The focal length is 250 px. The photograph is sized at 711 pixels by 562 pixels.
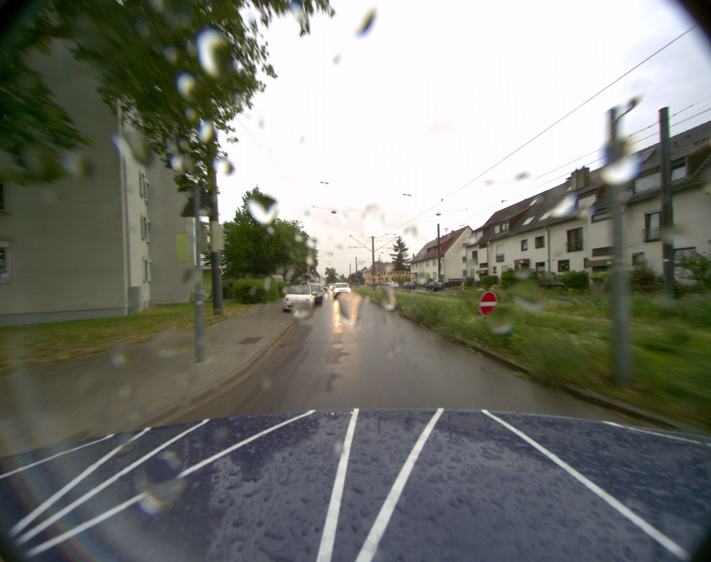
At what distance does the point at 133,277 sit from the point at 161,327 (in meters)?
6.81

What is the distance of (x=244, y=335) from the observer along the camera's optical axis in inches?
326

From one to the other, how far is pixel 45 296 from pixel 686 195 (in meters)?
34.3

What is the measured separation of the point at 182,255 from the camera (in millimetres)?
18113

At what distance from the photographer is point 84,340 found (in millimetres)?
6899

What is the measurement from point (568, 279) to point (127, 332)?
29494 mm

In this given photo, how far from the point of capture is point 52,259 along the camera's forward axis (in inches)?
405

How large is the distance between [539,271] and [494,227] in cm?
1089

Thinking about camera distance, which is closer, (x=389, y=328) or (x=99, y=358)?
(x=99, y=358)

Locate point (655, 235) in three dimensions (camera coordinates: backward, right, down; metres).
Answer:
(-17.46, 20.87, -3.38)

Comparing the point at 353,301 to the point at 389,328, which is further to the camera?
the point at 353,301

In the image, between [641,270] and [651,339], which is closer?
[651,339]

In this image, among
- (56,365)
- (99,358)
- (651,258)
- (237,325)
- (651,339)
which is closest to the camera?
(56,365)

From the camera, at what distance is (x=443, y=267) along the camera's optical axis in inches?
1941

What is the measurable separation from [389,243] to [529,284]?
15471mm

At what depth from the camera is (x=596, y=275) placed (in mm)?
18243

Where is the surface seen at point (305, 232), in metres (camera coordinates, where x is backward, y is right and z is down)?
(-62.14, -12.67, -12.75)

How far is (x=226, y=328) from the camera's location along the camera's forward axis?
9.62m

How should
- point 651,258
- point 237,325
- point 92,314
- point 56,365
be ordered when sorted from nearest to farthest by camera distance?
point 56,365 → point 237,325 → point 92,314 → point 651,258

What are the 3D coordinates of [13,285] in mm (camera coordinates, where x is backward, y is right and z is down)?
(-9709, -13372, 83)

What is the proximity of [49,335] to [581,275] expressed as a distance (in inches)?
1253

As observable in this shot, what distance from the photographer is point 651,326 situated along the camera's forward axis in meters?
7.81

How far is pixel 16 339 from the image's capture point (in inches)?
293
